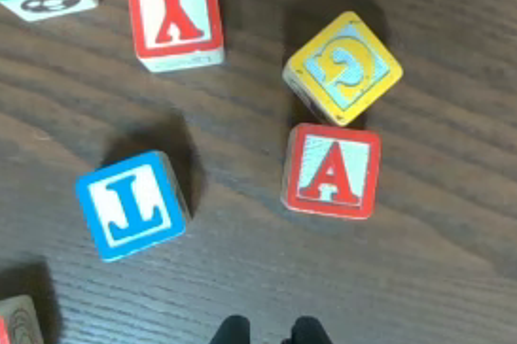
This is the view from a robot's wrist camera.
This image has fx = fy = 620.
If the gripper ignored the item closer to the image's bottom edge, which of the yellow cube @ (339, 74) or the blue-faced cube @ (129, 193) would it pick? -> the yellow cube
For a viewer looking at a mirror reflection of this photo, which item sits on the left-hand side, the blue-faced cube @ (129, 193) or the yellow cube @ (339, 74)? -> the yellow cube
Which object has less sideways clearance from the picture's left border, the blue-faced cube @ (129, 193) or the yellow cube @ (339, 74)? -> the blue-faced cube
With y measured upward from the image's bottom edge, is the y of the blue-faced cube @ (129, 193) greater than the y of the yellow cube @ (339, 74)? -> no
